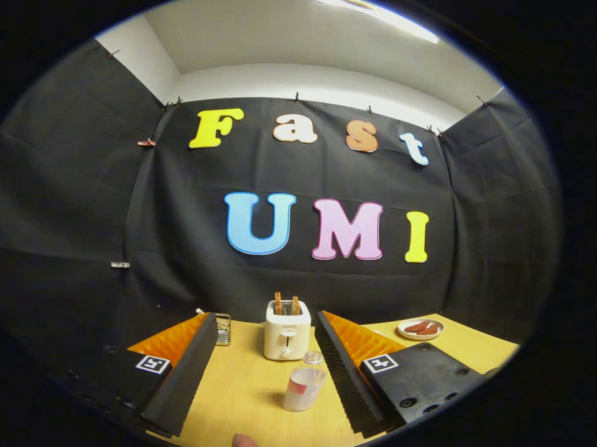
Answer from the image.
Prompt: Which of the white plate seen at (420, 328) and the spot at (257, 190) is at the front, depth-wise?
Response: The nearer one is the white plate seen at (420, 328).

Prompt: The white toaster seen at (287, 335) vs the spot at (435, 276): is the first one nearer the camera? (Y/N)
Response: Y

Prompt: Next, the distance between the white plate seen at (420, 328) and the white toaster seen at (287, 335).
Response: Approximately 58.3 cm.

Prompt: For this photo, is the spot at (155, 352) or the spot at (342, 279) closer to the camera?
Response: The spot at (155, 352), it seems.

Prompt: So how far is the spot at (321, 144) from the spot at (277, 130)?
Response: My estimate is 26.0 cm.

